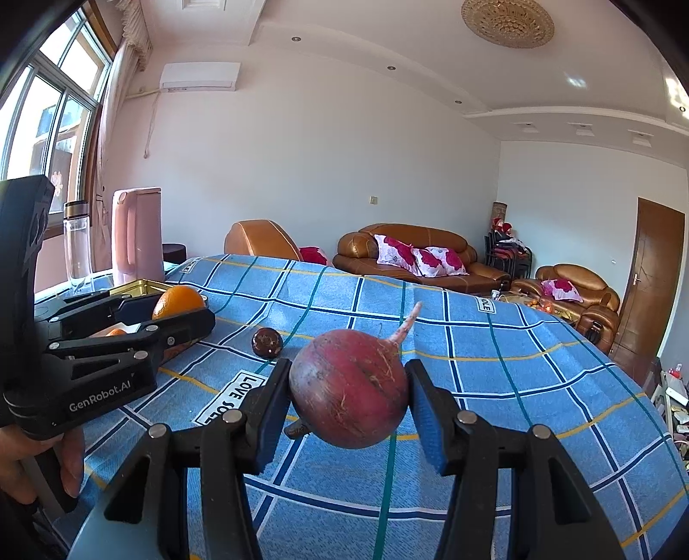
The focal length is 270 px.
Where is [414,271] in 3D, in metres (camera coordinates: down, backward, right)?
(-0.246, -2.500, 0.647)

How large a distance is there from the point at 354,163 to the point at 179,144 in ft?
6.14

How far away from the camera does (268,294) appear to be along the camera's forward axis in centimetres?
46.5

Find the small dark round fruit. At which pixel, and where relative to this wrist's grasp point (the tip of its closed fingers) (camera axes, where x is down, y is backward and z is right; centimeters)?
(267, 343), offset (2.0, -18.1, -9.9)

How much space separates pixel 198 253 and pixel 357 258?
1599mm

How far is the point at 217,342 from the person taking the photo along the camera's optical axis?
325mm

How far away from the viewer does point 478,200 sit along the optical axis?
369.1 centimetres

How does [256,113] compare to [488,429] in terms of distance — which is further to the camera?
[256,113]

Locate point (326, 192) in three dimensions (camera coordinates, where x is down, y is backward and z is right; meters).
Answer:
(-1.107, -2.655, -0.227)

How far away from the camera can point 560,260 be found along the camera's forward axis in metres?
2.96

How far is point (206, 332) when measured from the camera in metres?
0.15

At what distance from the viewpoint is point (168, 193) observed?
6.359 ft

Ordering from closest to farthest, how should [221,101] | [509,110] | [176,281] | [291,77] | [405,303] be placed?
1. [405,303]
2. [176,281]
3. [221,101]
4. [291,77]
5. [509,110]

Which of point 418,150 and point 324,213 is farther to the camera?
point 418,150

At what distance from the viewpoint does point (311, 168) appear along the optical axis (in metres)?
2.50

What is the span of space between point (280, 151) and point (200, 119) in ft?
2.98

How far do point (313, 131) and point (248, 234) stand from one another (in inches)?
65.71

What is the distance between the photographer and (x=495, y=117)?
2.80 m
